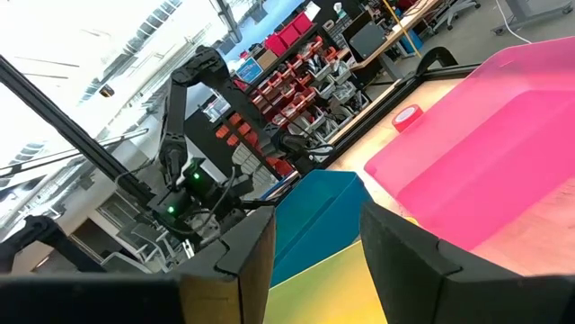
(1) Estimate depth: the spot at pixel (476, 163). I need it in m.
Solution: Approximately 0.366m
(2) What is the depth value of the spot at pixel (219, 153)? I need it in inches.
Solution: Approximately 145.8in
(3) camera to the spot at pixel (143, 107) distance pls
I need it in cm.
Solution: Approximately 438.0cm
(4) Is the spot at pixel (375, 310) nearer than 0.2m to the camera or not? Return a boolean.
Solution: False
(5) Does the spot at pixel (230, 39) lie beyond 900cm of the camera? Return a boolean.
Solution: False
